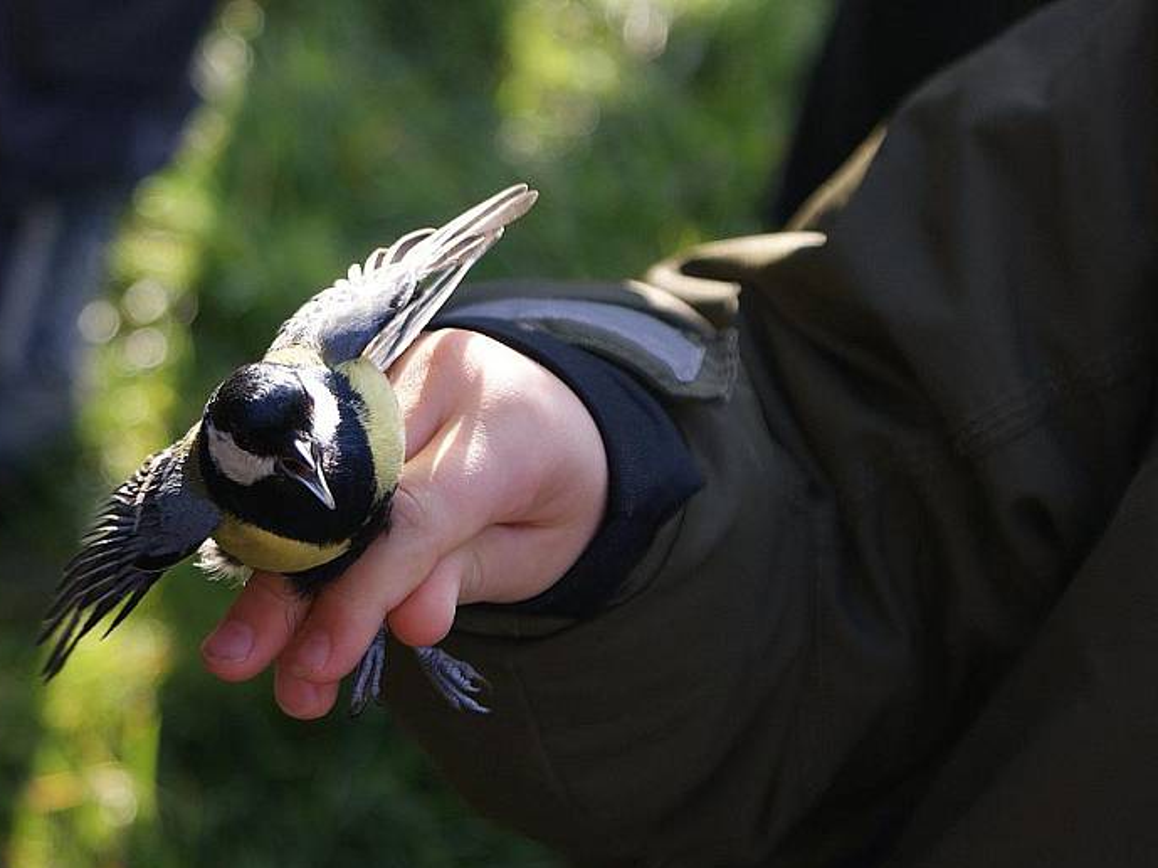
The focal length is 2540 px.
Camera distance of the bird (centimeters)? No need to be exact.
=> About 50 cm.
